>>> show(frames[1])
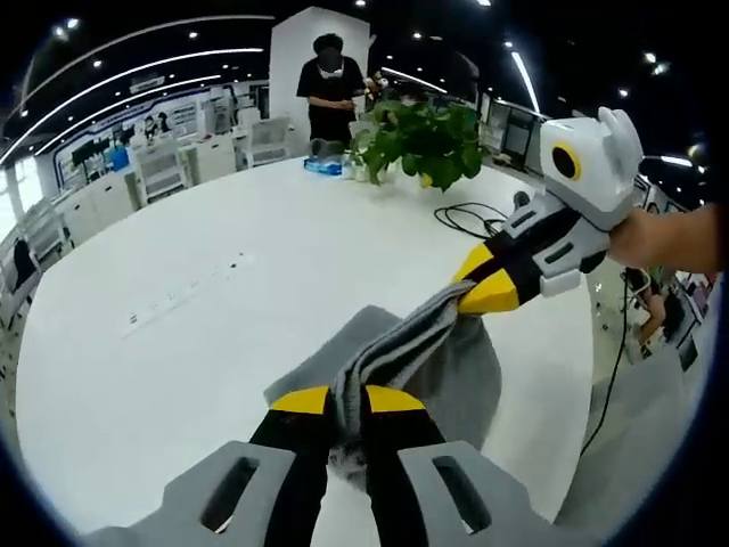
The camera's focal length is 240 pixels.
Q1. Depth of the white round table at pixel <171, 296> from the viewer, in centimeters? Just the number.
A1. 30.0

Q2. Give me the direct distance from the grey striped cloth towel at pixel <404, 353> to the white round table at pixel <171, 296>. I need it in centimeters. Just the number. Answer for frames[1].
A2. 36.6

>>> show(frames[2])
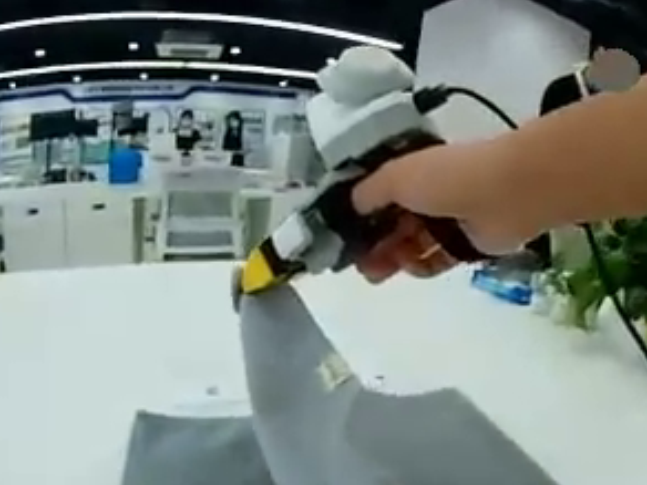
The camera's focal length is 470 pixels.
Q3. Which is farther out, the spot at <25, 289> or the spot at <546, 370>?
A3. spot at <25, 289>

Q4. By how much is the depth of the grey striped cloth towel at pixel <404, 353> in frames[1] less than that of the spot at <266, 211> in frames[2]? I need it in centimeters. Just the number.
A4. 260.8

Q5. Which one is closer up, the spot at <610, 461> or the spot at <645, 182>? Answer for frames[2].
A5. spot at <645, 182>

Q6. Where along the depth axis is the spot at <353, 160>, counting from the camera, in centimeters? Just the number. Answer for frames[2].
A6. 30.3

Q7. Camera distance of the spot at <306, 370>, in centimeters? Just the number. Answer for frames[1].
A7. 21.9

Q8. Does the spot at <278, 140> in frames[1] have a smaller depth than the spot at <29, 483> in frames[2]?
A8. No

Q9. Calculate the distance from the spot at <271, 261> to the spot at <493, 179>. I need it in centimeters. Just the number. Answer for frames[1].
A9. 124.2

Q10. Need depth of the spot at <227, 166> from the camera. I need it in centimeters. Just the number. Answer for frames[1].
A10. 204.7

